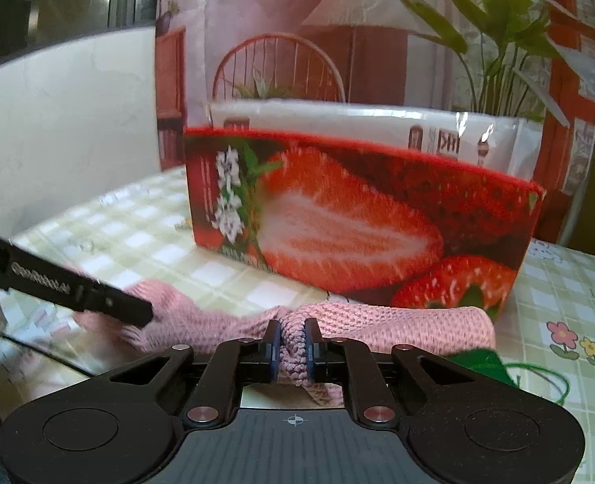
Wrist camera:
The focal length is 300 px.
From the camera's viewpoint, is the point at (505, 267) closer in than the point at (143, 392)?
no
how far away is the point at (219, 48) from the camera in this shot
I'd estimate 67.6 cm.
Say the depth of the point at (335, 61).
Looks like 53.3 cm.
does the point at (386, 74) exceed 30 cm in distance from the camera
yes
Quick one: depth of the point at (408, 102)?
About 51.0 cm from the camera.
